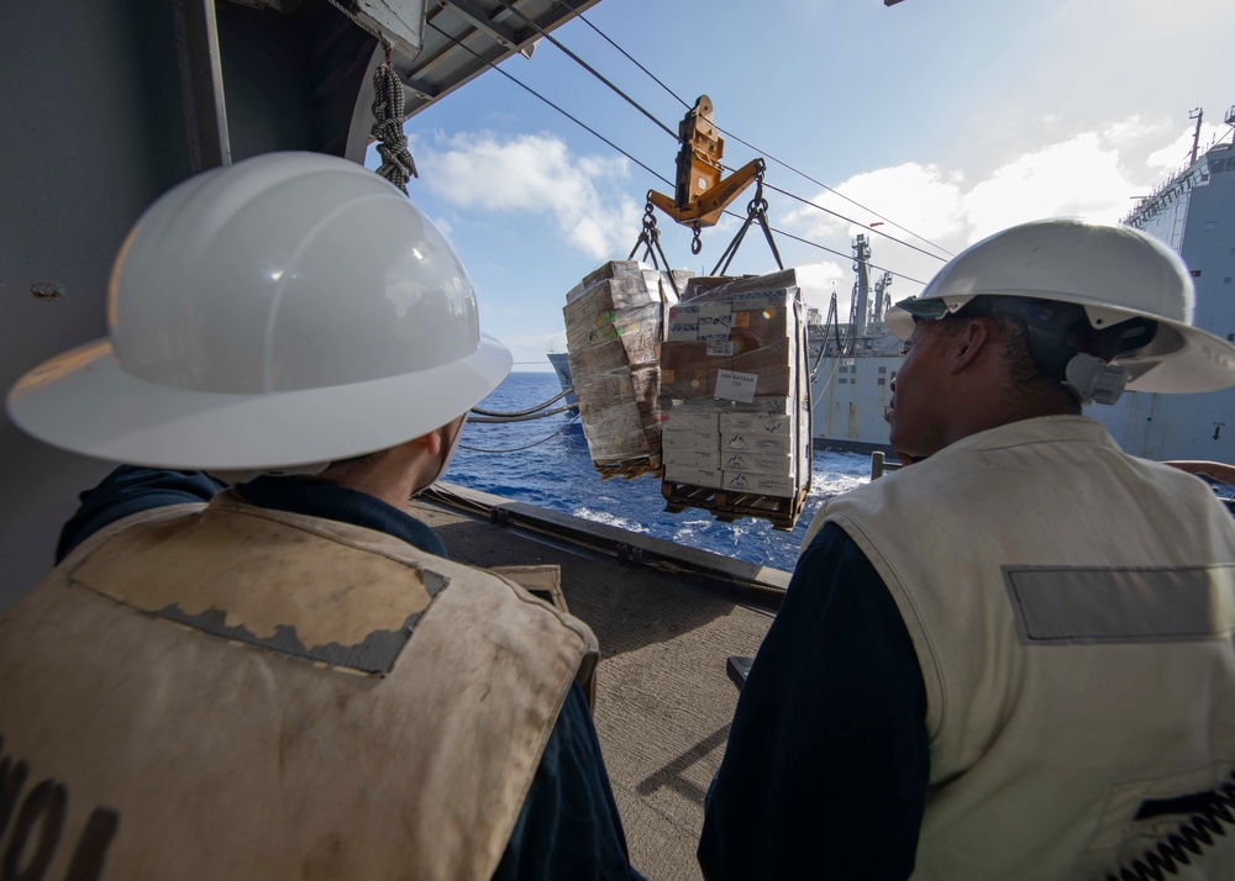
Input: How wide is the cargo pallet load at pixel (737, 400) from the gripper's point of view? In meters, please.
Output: 1.05 m
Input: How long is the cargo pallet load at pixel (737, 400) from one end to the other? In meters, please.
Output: 1.67 m
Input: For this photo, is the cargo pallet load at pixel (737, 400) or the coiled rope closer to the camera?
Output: The coiled rope
